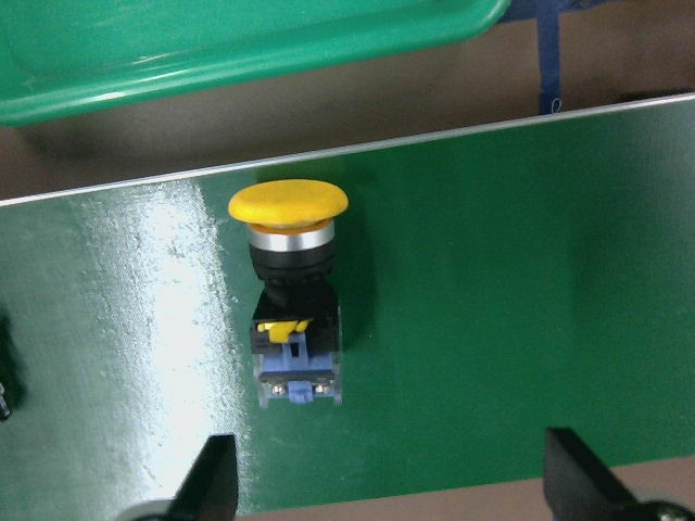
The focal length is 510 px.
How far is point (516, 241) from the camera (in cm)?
19.0
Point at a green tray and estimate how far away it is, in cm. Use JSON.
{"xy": [76, 56], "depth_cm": 23.7}
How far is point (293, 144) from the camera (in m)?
0.25
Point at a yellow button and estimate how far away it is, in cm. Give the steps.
Pixel: (290, 203)
Opposite edges: (228, 209), (346, 199)
Apparent size = √((346 - 228)² + (209 - 199)²) = 118 px
Physical size ≈ 4.0 cm
Depth = focal length × physical size / apparent size = 510 × 4.0 / 118 = 17.3 cm
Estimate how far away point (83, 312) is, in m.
0.20
